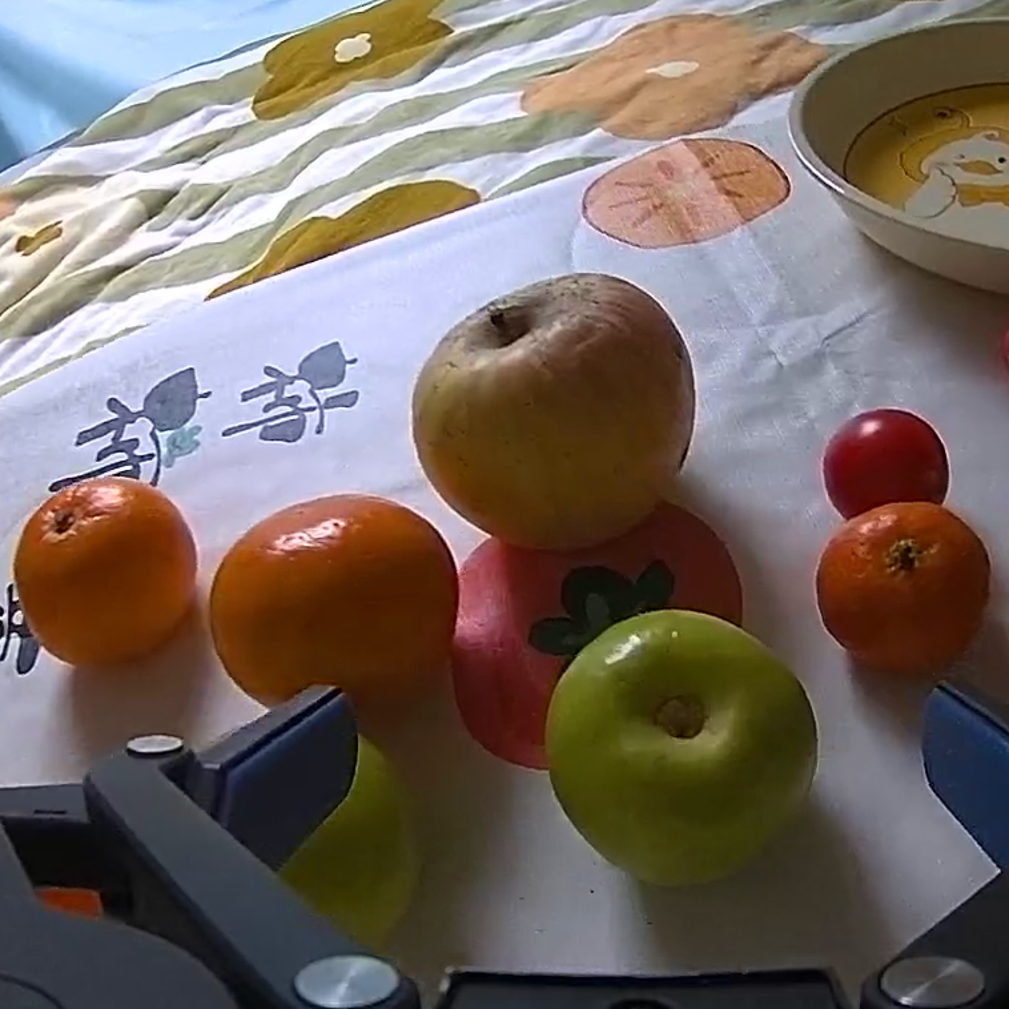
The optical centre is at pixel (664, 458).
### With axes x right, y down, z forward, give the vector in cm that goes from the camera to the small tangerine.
(5.6, 2.3, 20.6)

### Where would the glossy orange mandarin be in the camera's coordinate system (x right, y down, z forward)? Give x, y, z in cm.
(-6.8, 2.6, 21.4)

